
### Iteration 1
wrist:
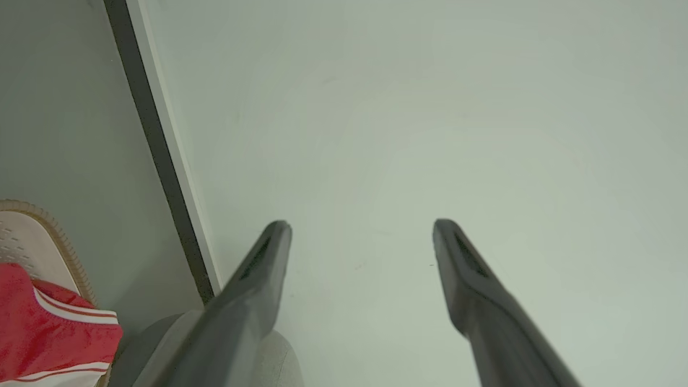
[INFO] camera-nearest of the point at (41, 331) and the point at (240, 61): The point at (41, 331)
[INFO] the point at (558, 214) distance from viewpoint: 0.69 m
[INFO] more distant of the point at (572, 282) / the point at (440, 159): The point at (572, 282)

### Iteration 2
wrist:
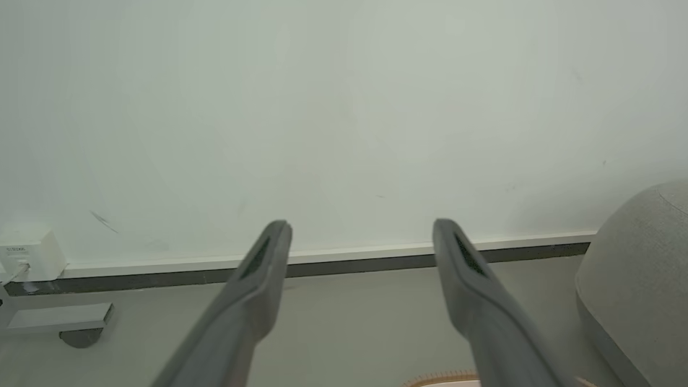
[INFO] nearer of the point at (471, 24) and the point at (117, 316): The point at (471, 24)
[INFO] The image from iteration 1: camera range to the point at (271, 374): 0.60 m
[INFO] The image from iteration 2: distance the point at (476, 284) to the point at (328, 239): 0.69 m
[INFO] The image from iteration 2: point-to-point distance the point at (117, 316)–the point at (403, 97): 0.70 m
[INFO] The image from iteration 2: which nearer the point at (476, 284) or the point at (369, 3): The point at (476, 284)
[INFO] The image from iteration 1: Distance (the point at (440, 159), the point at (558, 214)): 0.27 m
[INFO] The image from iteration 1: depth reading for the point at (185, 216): 0.82 m
